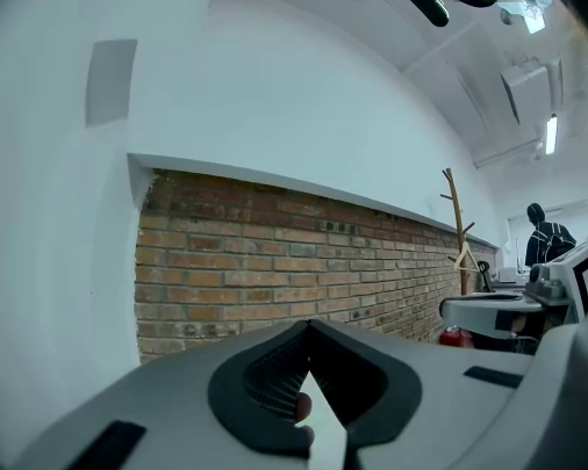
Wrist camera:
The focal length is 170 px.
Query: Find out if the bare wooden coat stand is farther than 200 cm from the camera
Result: no
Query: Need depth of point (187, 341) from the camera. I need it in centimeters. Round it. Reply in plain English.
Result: 47 cm or so.
